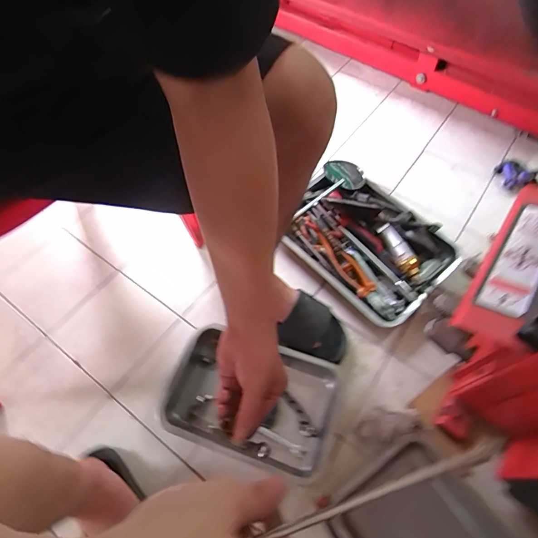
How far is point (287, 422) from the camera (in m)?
0.659
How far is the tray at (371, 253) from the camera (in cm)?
85.0
